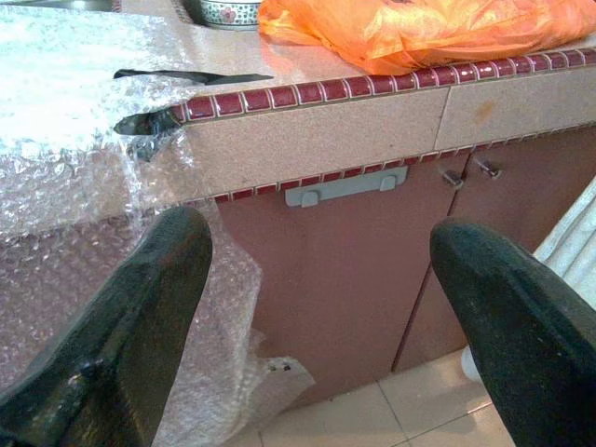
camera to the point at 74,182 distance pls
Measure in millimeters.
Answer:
230 mm.
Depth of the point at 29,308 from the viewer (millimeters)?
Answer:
278 mm.
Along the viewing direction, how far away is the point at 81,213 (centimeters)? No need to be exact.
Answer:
24 cm.
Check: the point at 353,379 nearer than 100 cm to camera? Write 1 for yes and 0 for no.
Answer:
1
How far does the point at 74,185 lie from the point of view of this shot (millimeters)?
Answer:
231 mm.
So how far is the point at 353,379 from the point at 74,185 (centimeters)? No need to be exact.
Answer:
71 cm.
